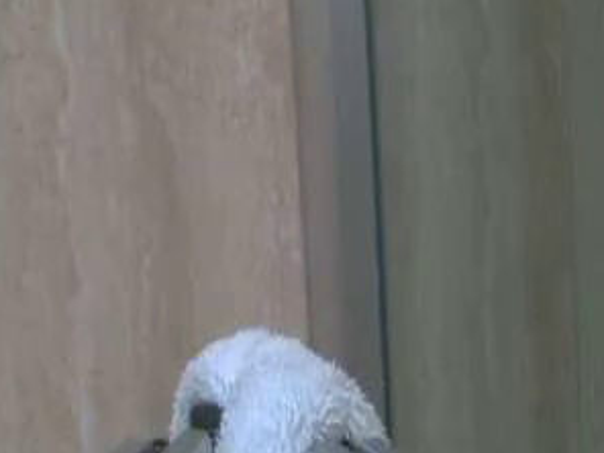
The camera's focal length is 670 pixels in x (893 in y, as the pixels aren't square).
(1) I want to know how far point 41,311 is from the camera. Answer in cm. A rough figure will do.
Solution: 33
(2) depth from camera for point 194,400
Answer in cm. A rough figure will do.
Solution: 19
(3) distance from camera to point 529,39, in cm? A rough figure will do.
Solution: 43
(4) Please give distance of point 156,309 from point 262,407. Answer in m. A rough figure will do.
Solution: 0.19
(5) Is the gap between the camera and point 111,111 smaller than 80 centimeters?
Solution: Yes.
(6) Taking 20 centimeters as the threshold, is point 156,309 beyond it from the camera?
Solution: Yes.
